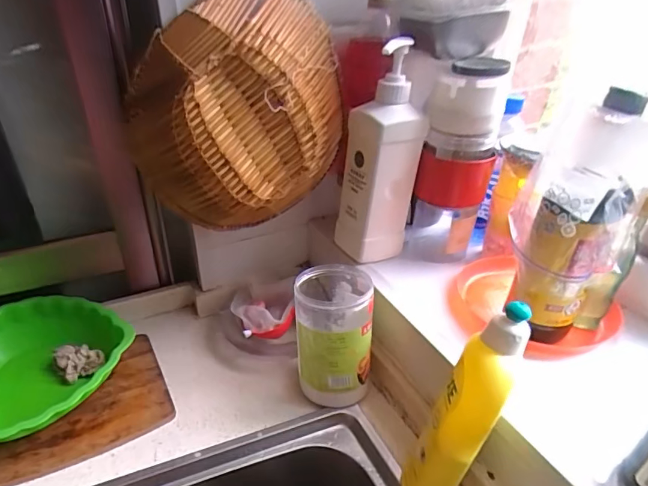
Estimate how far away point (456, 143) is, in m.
0.548
